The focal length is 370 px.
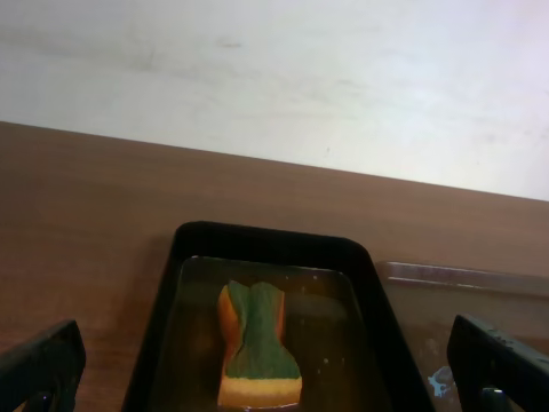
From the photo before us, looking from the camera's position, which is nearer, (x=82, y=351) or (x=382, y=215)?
(x=82, y=351)

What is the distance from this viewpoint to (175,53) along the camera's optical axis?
53.7cm

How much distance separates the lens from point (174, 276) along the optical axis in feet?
1.097

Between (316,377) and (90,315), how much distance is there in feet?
0.601

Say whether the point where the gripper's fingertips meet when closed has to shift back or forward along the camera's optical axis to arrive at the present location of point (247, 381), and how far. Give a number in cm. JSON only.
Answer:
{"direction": "forward", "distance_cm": 14.3}

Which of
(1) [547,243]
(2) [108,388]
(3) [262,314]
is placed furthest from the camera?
(1) [547,243]

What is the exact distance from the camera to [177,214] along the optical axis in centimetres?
43.9

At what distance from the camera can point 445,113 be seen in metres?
0.599

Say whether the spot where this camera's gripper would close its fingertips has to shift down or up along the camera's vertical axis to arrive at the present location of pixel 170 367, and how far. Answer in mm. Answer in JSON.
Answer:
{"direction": "down", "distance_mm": 82}

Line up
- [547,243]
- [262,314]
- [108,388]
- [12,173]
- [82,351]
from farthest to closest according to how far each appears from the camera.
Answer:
[547,243] → [12,173] → [262,314] → [108,388] → [82,351]

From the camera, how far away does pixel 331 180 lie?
0.603 m

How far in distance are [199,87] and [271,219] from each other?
24.5 centimetres

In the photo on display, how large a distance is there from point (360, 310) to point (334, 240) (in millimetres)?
71

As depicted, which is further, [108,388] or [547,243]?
[547,243]

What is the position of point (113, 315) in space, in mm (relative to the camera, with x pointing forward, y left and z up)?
(296, 130, -88)

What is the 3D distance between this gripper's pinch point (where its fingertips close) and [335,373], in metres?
0.218

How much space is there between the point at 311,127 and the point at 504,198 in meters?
0.376

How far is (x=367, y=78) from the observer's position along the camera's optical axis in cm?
56.6

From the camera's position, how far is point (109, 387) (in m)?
0.244

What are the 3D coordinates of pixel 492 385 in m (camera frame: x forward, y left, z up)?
(0.078, -0.046, -0.037)

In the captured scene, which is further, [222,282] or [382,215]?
[382,215]

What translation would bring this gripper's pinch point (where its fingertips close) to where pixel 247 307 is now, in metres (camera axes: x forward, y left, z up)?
(0.196, 0.018, -0.046)

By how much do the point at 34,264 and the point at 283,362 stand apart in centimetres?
24.0

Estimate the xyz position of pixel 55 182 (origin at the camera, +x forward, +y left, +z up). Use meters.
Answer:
(0.453, 0.271, 0.029)

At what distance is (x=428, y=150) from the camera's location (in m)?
0.631

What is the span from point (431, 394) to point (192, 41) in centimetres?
51.1

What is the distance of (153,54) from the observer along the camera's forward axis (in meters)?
0.536
